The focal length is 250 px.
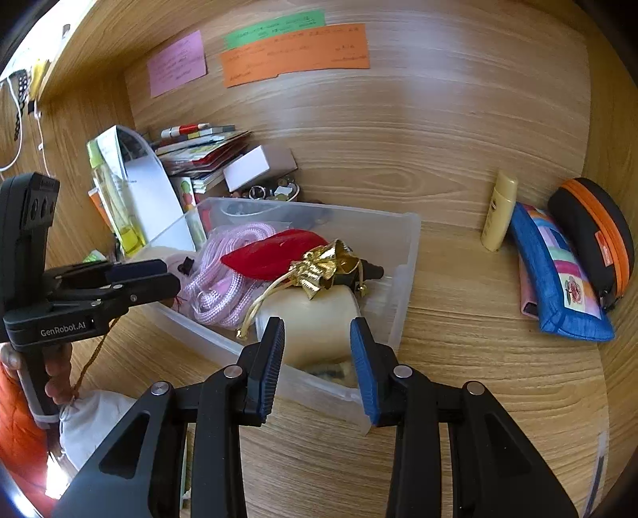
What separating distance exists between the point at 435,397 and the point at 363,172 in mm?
302

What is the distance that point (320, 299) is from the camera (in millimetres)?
157

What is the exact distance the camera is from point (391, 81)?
0.723ft

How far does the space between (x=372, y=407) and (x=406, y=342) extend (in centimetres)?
14.2

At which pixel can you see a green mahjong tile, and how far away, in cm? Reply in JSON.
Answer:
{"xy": [330, 370], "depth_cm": 17.0}

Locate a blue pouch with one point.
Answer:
(558, 279)

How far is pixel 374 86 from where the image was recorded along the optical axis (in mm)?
232

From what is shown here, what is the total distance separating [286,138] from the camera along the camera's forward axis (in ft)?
1.03

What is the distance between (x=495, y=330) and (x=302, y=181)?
0.31 metres

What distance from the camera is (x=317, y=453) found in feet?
0.43

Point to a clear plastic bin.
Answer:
(403, 279)

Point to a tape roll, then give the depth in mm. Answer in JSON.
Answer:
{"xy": [314, 318], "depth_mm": 149}

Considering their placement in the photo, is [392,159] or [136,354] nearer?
[136,354]

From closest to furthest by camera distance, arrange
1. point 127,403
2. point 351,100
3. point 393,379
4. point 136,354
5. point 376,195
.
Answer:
point 393,379 → point 127,403 → point 136,354 → point 351,100 → point 376,195

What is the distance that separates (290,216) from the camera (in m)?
0.25

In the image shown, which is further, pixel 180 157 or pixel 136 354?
pixel 180 157

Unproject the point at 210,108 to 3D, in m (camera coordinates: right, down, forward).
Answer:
(-0.167, -0.247, 0.308)

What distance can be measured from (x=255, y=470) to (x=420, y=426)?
0.462 feet

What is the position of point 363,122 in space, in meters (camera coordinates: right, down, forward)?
(0.060, -0.178, 0.268)

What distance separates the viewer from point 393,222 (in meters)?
0.21

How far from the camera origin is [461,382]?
15.3cm

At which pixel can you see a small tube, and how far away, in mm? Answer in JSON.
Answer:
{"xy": [498, 210], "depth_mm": 229}
